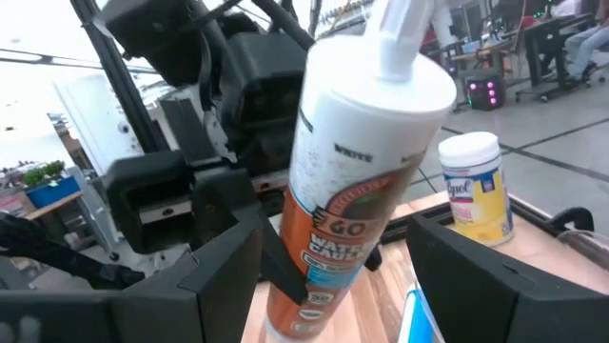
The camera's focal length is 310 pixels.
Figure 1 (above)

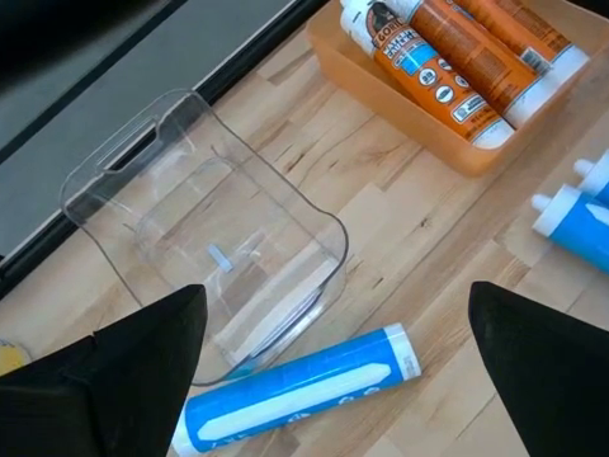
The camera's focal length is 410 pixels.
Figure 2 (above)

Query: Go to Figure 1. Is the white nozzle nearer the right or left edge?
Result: right
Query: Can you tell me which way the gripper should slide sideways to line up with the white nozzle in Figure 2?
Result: right
